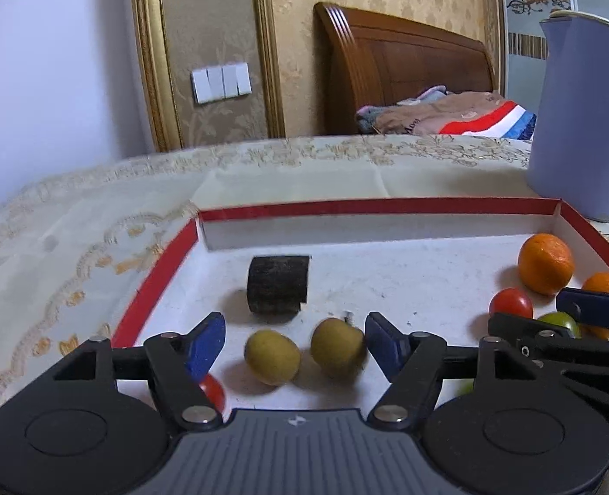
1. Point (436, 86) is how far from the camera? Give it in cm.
Looking through the camera, point (436, 86) is about 140.2 cm away.
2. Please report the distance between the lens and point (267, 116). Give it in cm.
From where the picture was taken, point (267, 116) is about 92.9 cm away.
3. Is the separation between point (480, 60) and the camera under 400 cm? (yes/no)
Yes.
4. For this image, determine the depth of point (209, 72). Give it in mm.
Looking through the camera, point (209, 72) is about 742 mm away.
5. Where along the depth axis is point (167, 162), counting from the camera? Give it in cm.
Measured from the camera, point (167, 162) is 48.3 cm away.
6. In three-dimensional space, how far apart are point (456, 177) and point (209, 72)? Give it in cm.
Measured in 3D, the distance from point (456, 177) to point (209, 72) is 68.9 cm.
